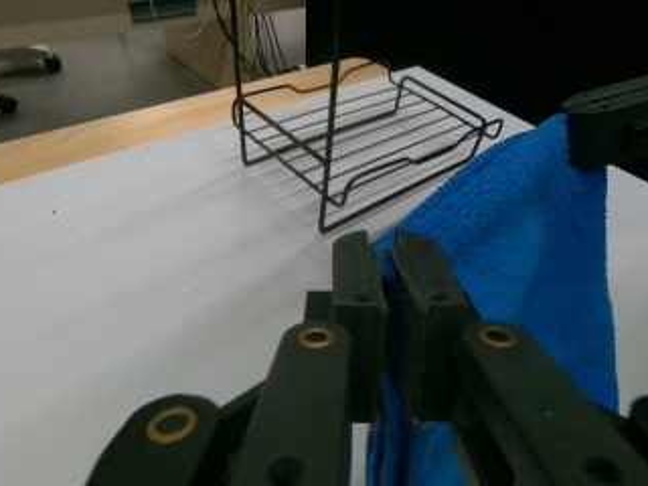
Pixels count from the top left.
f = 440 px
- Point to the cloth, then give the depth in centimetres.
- (533, 244), 15.3 centimetres
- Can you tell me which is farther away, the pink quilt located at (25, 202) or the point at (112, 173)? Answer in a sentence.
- I'd need a view that shows the pink quilt, and this one doesn't.
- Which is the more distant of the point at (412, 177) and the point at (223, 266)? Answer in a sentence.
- From the camera's viewpoint, the farther of the point at (412, 177) and the point at (223, 266) is the point at (412, 177).
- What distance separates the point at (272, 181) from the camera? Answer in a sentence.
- Measured from the camera, the point at (272, 181) is 37.8 centimetres away.
